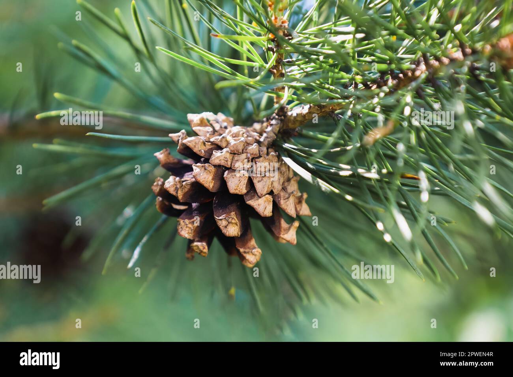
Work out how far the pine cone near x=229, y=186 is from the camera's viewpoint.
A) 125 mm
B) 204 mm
A) 125 mm

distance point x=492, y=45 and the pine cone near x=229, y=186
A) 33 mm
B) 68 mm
B) 68 mm

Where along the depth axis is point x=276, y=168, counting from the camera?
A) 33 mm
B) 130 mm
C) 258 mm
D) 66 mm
B) 130 mm

